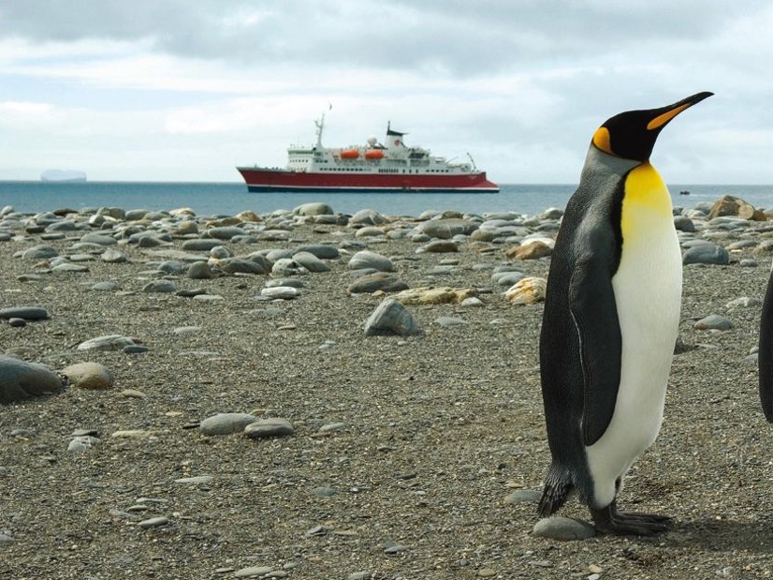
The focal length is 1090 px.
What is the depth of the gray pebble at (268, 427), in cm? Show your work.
Edges: (243, 431), (293, 426)
Real size ≈ 19.7 cm
Size in the image = √((293 − 243)² + (431 − 426)²) = 50 px
Depth = focal length × real size / size in the image = 1090 × 19.7 / 50 = 429.5 cm
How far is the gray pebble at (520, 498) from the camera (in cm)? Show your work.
Edges: (504, 497), (541, 495)
Real size ≈ 11.6 cm
Size in the image = √((541 − 504)² + (497 − 495)²) = 37 px
Depth = focal length × real size / size in the image = 1090 × 11.6 / 37 = 341.7 cm
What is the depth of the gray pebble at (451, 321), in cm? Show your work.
Edges: (434, 321), (467, 321)
Real size ≈ 20.1 cm
Size in the image = 467 − 434 = 33 px
Depth = focal length × real size / size in the image = 1090 × 20.1 / 33 = 663.9 cm
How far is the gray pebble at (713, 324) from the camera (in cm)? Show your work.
Edges: (693, 324), (734, 325)
Real size ≈ 23.1 cm
Size in the image = √((734 − 693)² + (325 − 324)²) = 41 px
Depth = focal length × real size / size in the image = 1090 × 23.1 / 41 = 614.1 cm
